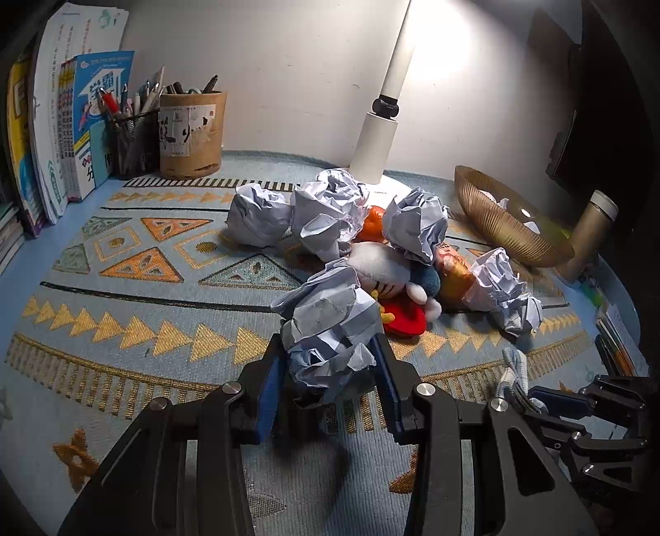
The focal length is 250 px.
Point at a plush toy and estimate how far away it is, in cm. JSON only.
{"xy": [383, 270], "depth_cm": 17.5}
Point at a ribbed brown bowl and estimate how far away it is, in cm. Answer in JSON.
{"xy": [544, 250], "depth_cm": 25.1}
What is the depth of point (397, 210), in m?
0.175
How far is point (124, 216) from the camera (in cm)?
21.3
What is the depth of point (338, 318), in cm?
10.2
